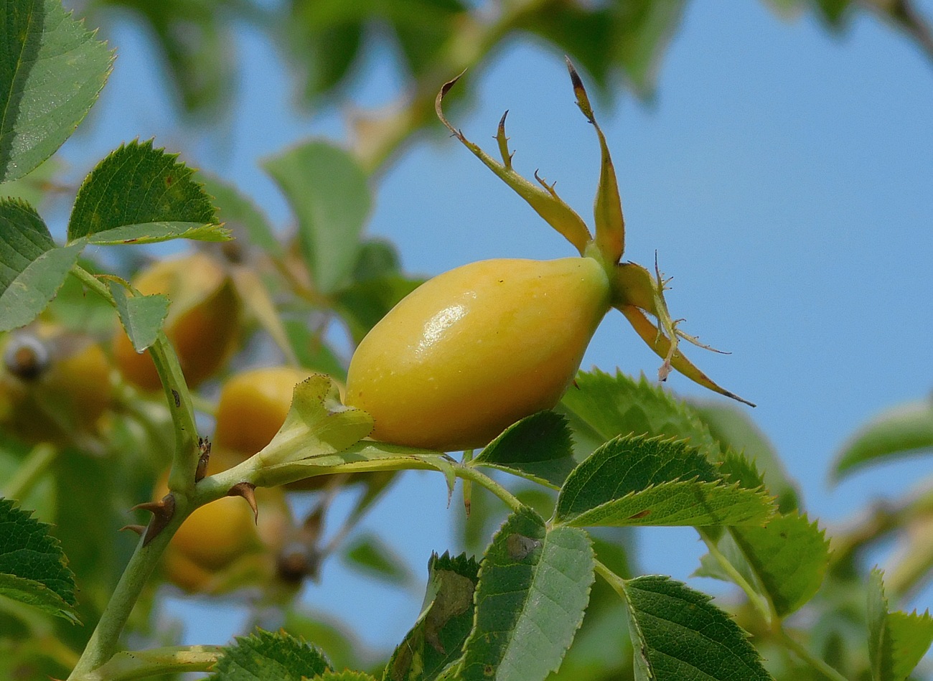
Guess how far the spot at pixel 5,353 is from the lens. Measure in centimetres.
approx. 17 centimetres
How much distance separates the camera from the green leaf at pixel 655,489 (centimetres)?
approx. 10 centimetres
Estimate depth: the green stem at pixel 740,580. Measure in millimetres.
approx. 126 millimetres
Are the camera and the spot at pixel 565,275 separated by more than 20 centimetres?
no
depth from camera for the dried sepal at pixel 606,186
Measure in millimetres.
approx. 114 millimetres
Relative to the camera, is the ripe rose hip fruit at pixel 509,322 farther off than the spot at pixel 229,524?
no
